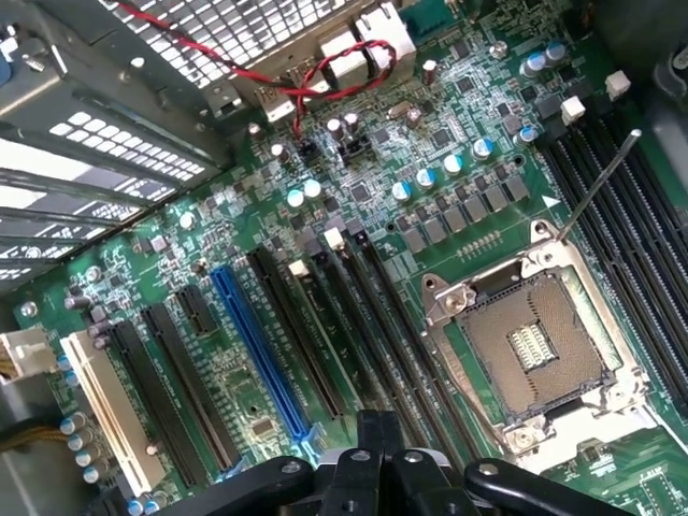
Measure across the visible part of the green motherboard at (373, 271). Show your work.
True size ≈ 19.2 cm
Opposite edges: (271, 129), (506, 455)
Size in pixels = √((506 - 271)² + (455 - 129)²) = 402 px
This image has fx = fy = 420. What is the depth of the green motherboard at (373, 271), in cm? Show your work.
Distance = focal length × true size / size in pixels = 420 × 19.2 / 402 = 20.1 cm
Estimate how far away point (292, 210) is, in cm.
20.9
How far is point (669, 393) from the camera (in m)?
0.19
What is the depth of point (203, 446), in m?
0.21
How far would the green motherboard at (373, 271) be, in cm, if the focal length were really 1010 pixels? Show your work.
Distance = focal length × true size / size in pixels = 1010 × 19.2 / 402 = 48.2 cm
